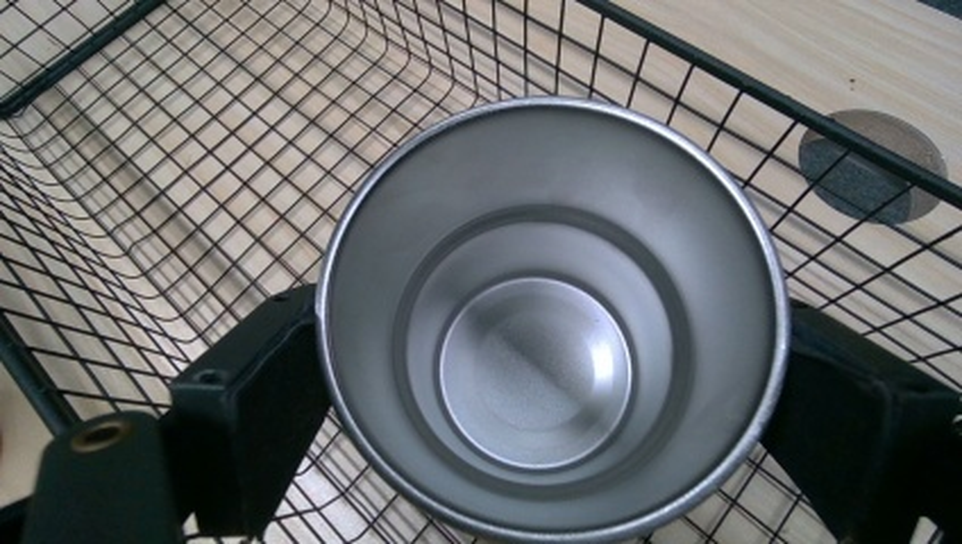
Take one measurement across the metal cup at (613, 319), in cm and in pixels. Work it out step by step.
Physical span ≈ 6.7 cm
Edges: (321, 319), (786, 319)
Apparent span = 786 - 321 = 465 px
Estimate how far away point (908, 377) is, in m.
0.060
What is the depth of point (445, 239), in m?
0.095
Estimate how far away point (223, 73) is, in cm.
22.5
